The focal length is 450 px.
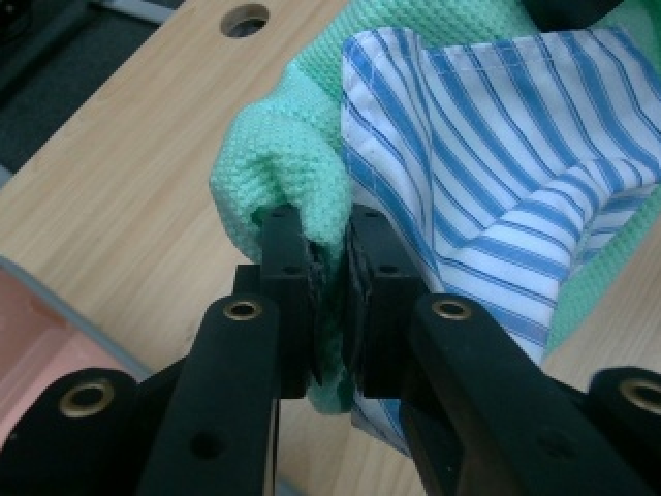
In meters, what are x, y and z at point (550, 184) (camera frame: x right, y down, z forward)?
(0.055, -0.016, 0.117)

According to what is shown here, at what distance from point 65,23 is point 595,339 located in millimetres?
2069

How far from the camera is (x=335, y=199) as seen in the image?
0.094 metres

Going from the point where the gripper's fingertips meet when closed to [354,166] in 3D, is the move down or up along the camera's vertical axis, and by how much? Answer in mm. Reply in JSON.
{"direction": "up", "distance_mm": 25}

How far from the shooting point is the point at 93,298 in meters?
0.309

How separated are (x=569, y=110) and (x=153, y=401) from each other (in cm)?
11.6

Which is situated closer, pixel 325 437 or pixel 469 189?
pixel 469 189

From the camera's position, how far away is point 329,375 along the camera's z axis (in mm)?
99

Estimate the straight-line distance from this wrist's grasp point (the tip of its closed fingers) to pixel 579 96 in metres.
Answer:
0.078

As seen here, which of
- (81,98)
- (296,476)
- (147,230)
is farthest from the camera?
(81,98)

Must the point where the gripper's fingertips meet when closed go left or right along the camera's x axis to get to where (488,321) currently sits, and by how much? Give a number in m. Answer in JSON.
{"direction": "right", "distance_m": 0.025}

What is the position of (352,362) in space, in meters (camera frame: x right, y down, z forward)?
(0.004, 0.022, 0.088)

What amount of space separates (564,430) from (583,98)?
0.097m

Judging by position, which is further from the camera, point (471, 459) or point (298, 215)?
point (298, 215)

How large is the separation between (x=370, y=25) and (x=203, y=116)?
29.2cm

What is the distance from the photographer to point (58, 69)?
153.6 cm

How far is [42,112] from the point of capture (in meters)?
1.440

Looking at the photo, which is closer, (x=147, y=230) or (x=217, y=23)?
(x=147, y=230)

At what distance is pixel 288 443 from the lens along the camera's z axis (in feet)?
0.821

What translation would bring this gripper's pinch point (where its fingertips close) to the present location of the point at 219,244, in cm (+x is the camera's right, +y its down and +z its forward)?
(-7.9, -0.9, 20.2)

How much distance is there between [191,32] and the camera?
17.01 inches

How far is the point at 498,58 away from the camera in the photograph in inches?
4.44

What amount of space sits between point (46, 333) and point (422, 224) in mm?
293

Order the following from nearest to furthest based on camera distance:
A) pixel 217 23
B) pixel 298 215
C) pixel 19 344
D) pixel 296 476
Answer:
pixel 298 215 → pixel 296 476 → pixel 19 344 → pixel 217 23

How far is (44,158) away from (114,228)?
12.3 centimetres

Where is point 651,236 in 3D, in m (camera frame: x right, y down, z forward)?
(0.186, -0.007, 0.278)

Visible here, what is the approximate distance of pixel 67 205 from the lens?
353mm
